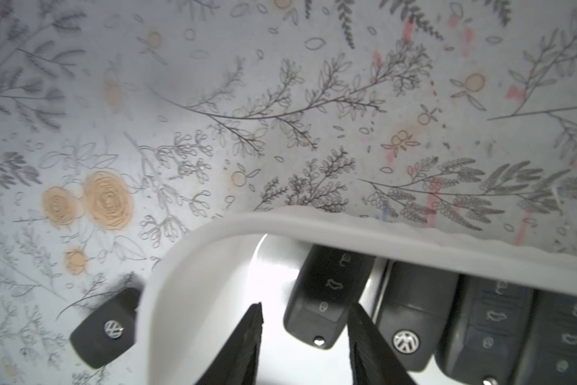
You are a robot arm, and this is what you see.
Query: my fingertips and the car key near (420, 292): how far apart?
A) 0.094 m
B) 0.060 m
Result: B)
